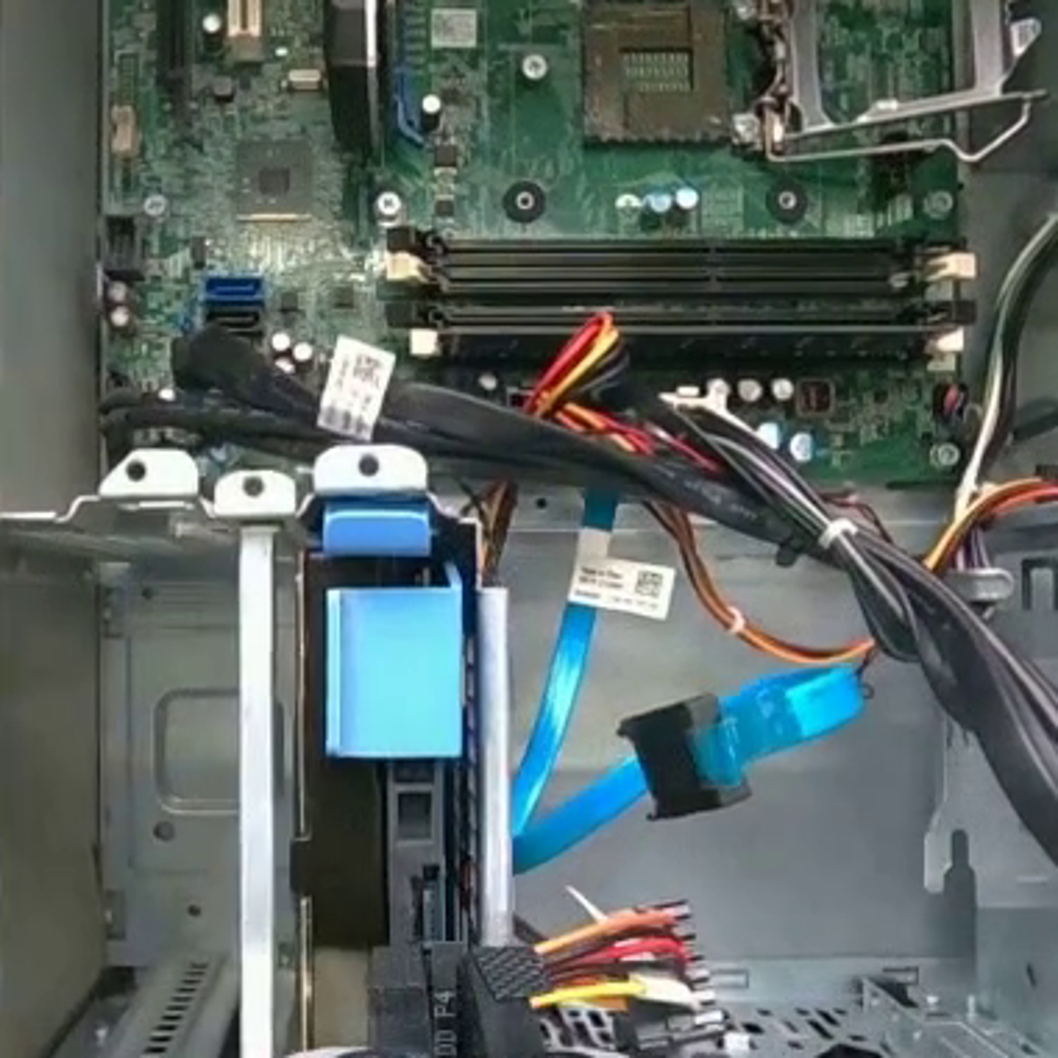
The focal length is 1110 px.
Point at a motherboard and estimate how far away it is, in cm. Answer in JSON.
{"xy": [435, 129], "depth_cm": 31.5}
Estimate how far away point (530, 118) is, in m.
0.316
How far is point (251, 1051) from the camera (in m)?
0.172
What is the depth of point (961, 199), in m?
0.320
